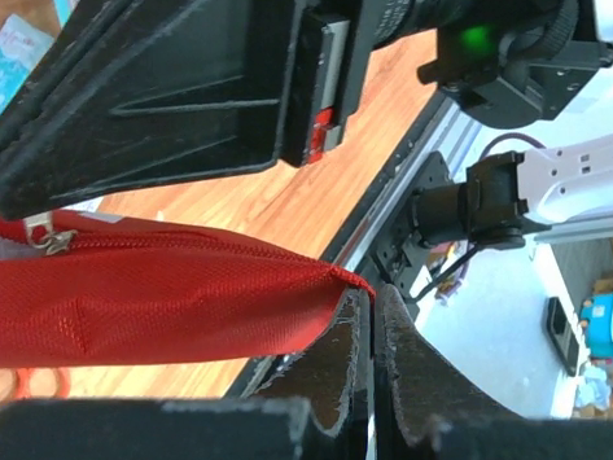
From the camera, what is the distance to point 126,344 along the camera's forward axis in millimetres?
154

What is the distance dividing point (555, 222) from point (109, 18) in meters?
0.445

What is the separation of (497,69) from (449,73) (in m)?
0.025

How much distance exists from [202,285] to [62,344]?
38mm

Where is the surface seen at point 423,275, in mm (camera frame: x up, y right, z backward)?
(-51, 132, -620)

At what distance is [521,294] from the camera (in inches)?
32.37

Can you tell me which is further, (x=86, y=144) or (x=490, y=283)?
(x=490, y=283)

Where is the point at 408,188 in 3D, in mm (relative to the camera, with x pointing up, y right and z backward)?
(46, 114, -610)

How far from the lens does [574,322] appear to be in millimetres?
989

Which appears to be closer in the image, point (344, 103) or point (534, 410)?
point (344, 103)

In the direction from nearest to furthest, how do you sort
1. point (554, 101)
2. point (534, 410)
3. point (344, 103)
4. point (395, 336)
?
point (395, 336)
point (344, 103)
point (554, 101)
point (534, 410)

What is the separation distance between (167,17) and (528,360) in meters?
0.807

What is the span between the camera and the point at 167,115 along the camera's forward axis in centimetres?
16.5

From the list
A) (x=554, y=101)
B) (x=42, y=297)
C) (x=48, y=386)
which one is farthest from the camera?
(x=48, y=386)

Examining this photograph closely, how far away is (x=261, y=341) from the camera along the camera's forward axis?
156 mm

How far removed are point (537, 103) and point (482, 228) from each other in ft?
0.945

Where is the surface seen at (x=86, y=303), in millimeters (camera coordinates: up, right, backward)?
(-19, -55, -150)

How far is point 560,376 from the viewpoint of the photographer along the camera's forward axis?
911 millimetres

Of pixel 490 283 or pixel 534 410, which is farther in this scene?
pixel 534 410

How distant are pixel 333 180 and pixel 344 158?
0.103 ft

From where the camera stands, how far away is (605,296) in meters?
3.705

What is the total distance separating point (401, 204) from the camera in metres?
0.594

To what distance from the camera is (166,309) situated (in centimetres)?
15.0
